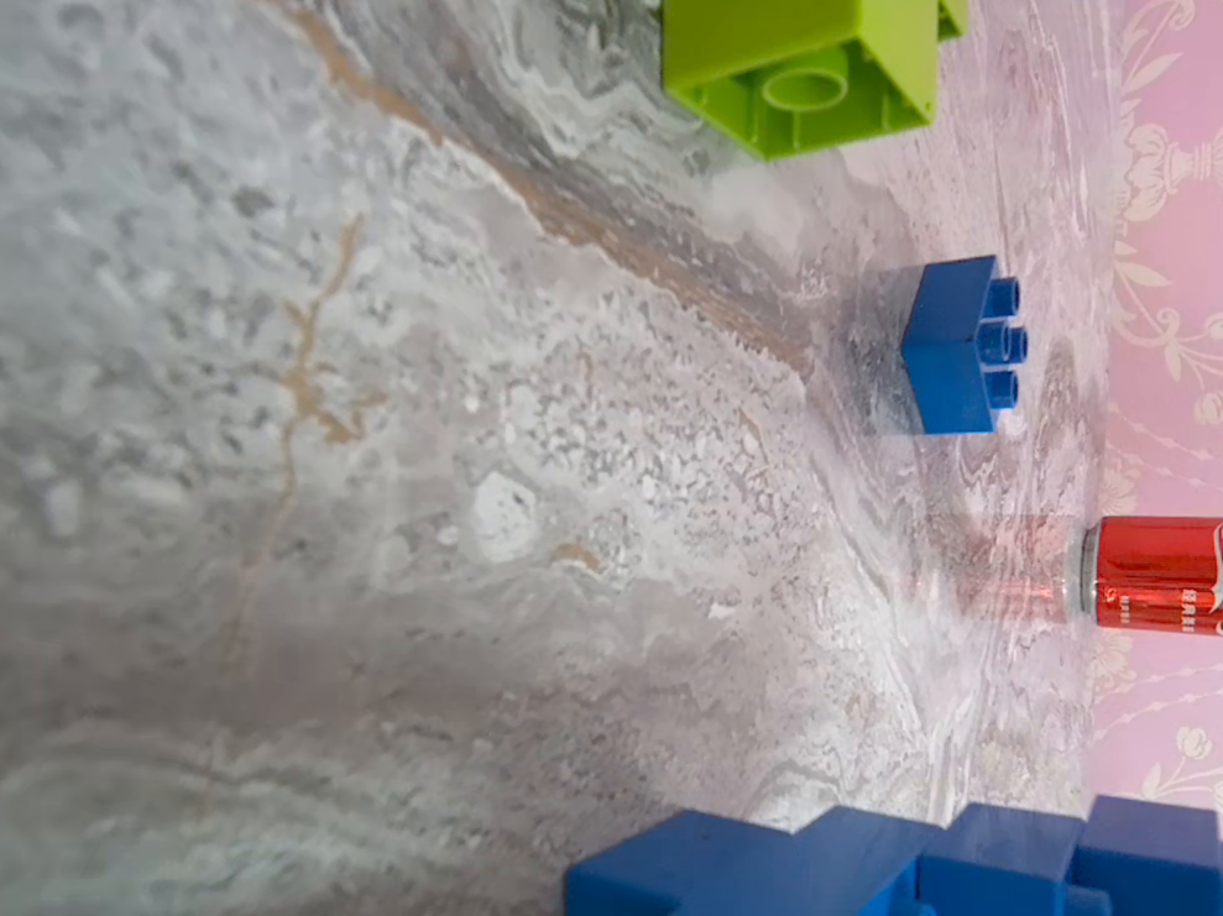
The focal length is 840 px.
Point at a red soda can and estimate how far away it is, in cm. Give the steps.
Location: (1166, 574)
Edges: (1189, 632), (1198, 519)
Size in pixels = √((1198 - 1189)² + (632 - 519)²) = 113 px
Real size ≈ 6.1 cm
Distance from the camera = focal length × real size / size in pixels = 840 × 6.1 / 113 = 45.3 cm
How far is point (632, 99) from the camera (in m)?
0.118
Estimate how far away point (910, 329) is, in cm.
22.0
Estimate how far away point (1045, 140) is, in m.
0.361
